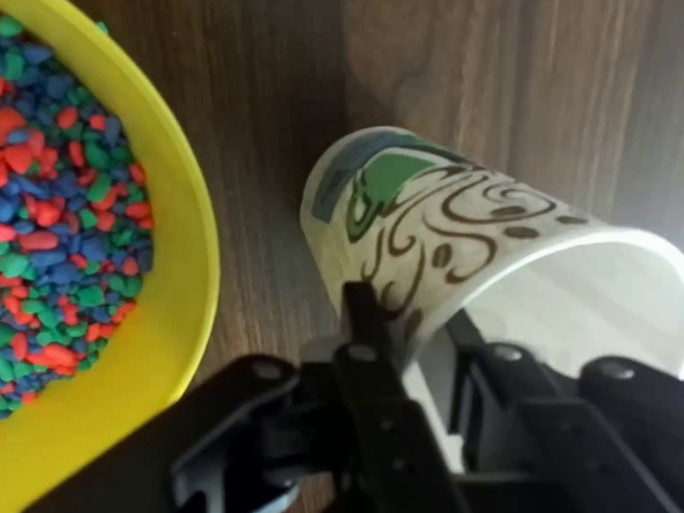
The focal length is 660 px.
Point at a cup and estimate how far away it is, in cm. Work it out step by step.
Location: (574, 287)
Edge pixels: (302, 204), (682, 363)
Apparent size = sqrt((682 - 302)**2 + (363 - 204)**2) = 412 px
Actual size ~ 12.9 cm
Distance = focal length * actual size / apparent size = 660 * 12.9 / 412 = 20.7 cm
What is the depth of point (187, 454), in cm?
9.6
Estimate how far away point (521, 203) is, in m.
0.167
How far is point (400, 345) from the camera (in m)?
0.153
